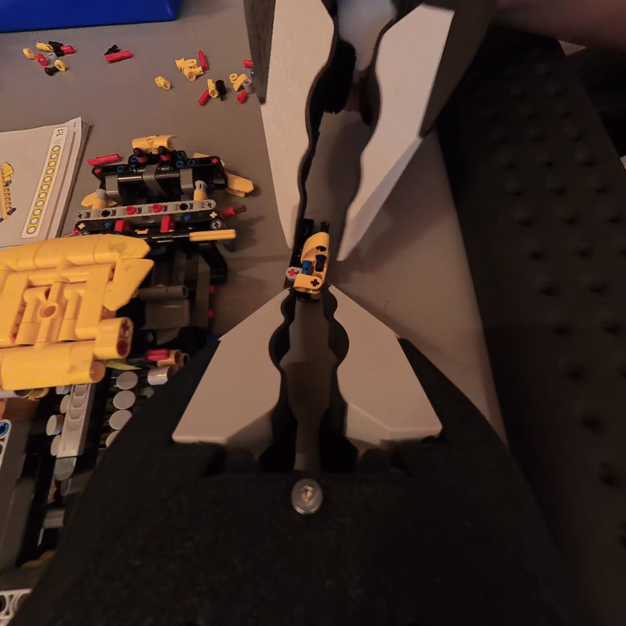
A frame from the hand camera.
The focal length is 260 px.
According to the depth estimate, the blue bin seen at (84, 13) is 11 inches from the camera.
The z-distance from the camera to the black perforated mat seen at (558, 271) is 6 inches.
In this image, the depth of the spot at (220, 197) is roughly 8 inches.
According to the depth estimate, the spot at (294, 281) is 6 inches from the camera.
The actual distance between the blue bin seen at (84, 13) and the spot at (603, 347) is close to 20 inches.
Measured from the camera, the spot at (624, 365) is 5 inches away.
